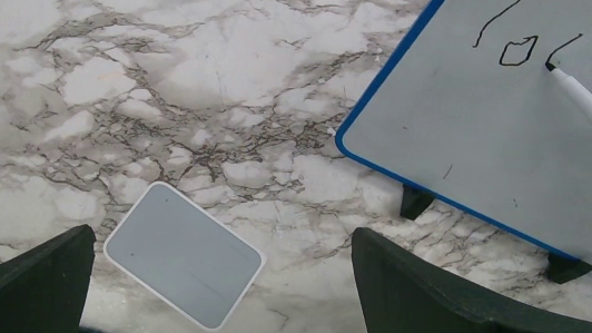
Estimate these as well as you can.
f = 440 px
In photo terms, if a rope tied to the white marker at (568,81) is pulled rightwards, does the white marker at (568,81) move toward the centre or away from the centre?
away from the centre

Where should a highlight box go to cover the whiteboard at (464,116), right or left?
right

